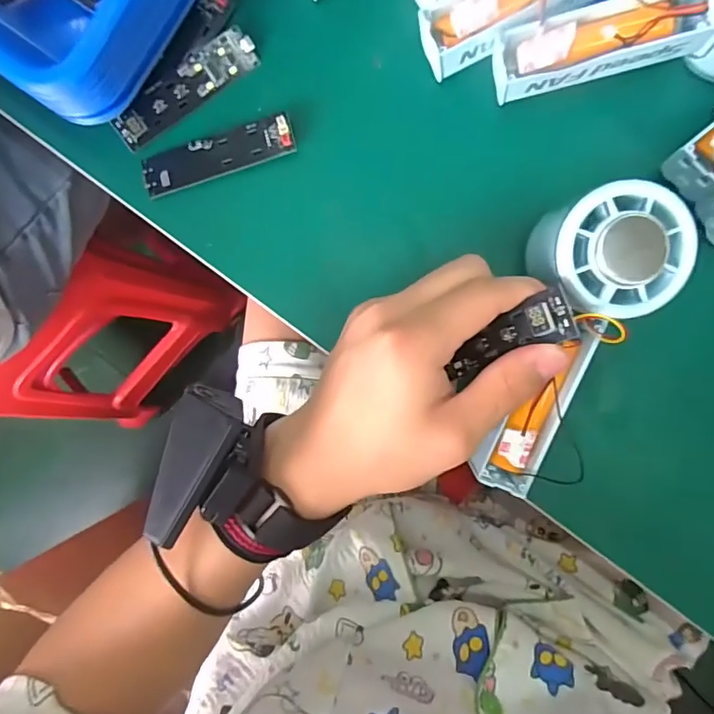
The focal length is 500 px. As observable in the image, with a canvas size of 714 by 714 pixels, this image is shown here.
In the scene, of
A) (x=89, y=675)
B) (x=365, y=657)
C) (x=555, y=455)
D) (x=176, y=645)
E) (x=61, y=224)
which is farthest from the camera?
(x=61, y=224)

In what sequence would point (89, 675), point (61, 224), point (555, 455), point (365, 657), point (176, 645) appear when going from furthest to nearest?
1. point (61, 224)
2. point (365, 657)
3. point (176, 645)
4. point (89, 675)
5. point (555, 455)

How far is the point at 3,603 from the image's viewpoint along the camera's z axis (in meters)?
0.630

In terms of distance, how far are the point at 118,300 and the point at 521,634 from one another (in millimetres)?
652

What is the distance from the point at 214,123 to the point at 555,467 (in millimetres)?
263

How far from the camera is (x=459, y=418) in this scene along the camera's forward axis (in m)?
0.209

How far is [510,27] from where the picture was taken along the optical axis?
247 millimetres

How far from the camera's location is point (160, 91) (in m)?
0.288

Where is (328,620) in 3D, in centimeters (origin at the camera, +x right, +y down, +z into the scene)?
(-2.1, 19.9, 38.1)

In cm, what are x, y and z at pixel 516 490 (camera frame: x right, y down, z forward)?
(7.9, 6.6, 25.0)

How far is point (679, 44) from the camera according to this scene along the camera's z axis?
0.779ft

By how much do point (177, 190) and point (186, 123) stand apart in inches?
1.57

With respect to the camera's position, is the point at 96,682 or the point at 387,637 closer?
the point at 96,682

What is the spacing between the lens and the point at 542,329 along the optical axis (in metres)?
0.210

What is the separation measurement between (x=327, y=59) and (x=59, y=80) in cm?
14.0

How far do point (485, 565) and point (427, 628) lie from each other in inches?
2.78

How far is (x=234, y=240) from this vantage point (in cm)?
29.4

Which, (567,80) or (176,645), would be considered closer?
(567,80)

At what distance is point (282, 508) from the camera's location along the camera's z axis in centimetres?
23.5

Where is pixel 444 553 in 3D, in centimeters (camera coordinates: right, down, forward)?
(7.0, 15.8, 40.6)

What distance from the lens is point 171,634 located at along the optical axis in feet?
0.976

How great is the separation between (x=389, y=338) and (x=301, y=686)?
9.59 inches

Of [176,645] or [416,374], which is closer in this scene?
[416,374]
